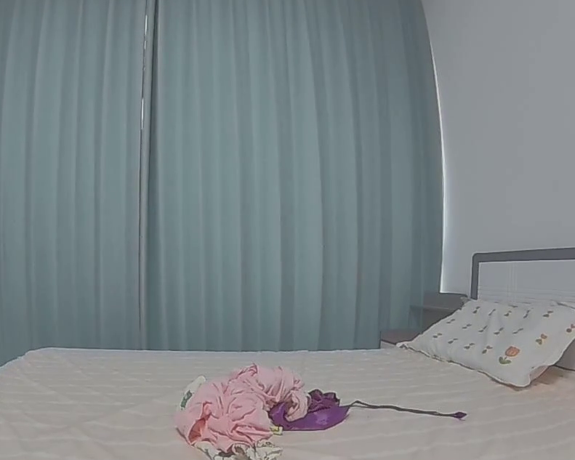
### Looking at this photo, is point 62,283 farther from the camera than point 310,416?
yes

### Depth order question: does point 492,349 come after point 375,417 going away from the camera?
yes

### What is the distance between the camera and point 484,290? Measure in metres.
1.71 meters

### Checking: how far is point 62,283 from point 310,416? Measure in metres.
1.49 meters

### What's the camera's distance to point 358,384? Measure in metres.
1.06 meters

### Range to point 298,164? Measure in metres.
2.01 meters

